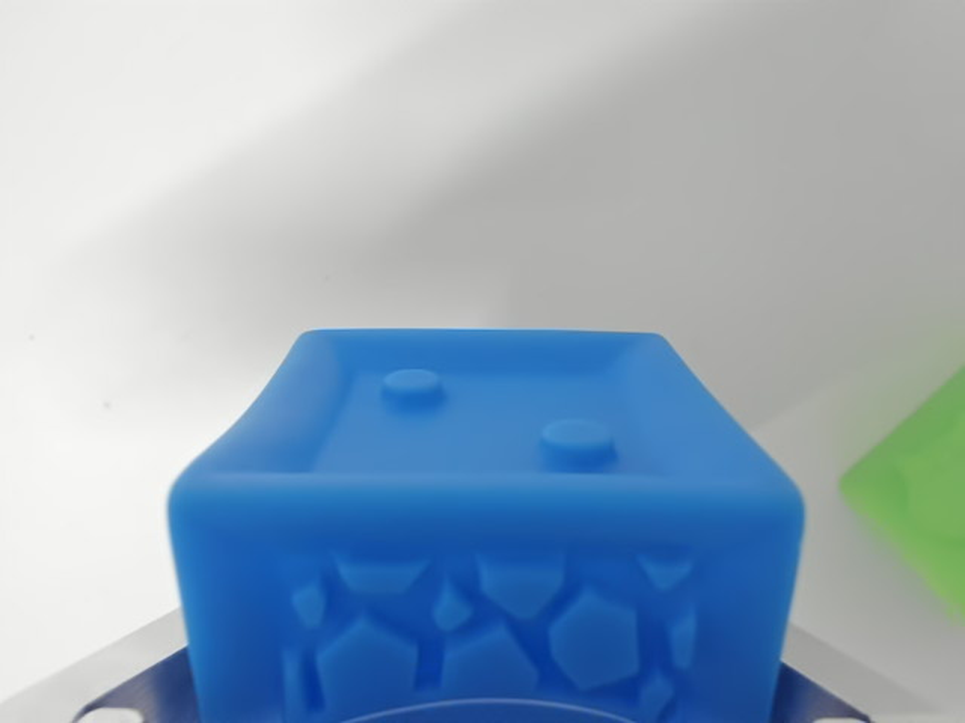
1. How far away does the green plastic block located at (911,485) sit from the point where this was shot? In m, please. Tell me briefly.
0.150 meters.
